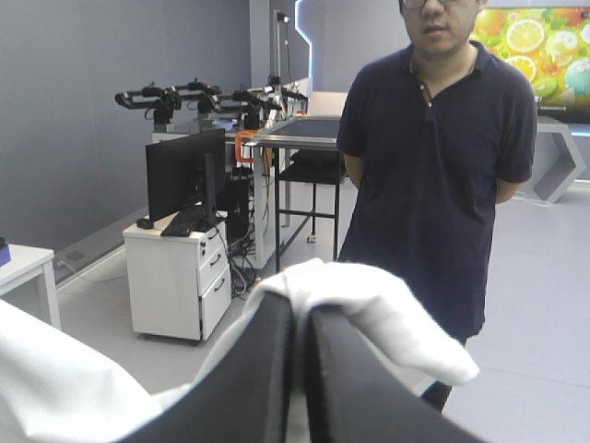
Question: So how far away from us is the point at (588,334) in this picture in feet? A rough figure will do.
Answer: ~8ft.

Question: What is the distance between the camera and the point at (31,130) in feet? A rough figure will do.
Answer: ~9ft.

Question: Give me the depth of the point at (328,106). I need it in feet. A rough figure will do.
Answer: ~18ft.

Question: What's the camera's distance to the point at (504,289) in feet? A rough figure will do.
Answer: ~9ft.

